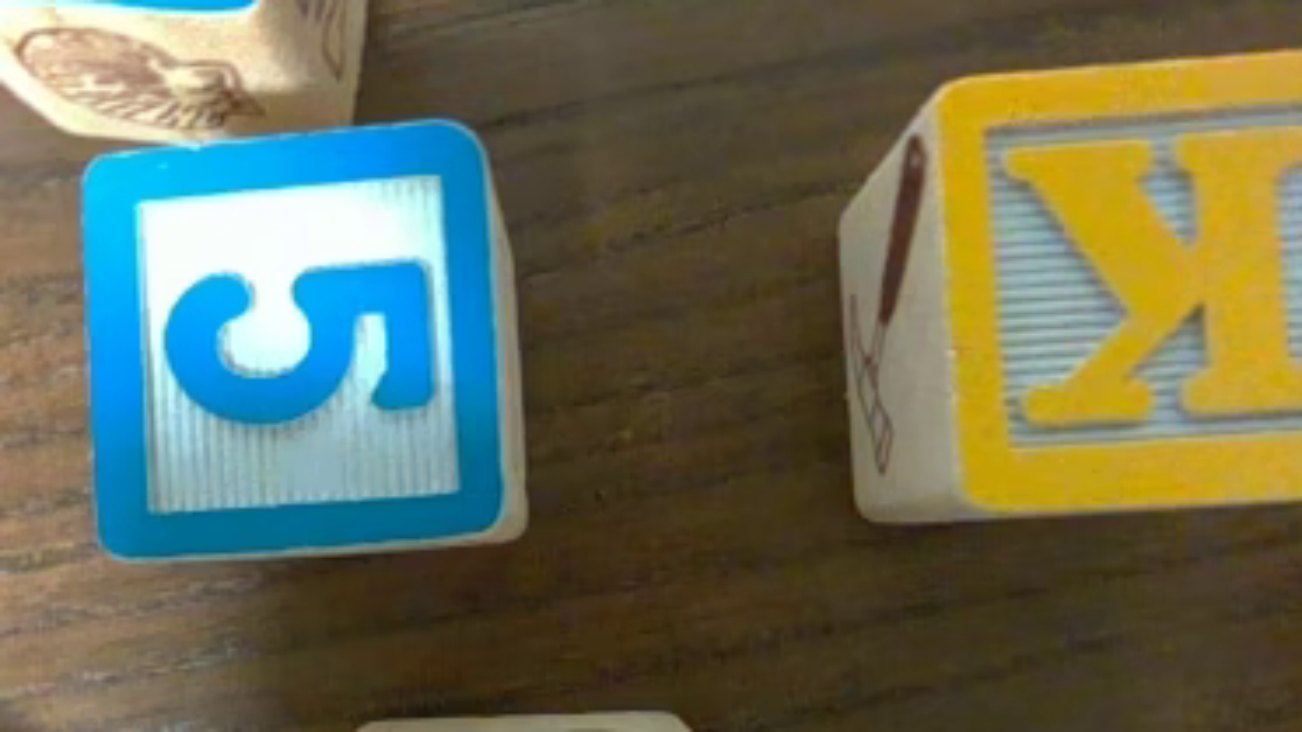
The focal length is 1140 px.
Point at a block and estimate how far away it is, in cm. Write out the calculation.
Pixel: (1121, 264)
Endpoints: (1109, 67), (1136, 504)
Size in the image = √((1136 − 1109)² + (504 − 67)²) = 438 px
True size ≈ 3.0 cm
Depth = focal length × true size / size in the image = 1140 × 3.0 / 438 = 7.8 cm
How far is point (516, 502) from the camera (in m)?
0.088
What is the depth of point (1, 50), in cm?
9.5
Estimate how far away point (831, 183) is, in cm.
10.8
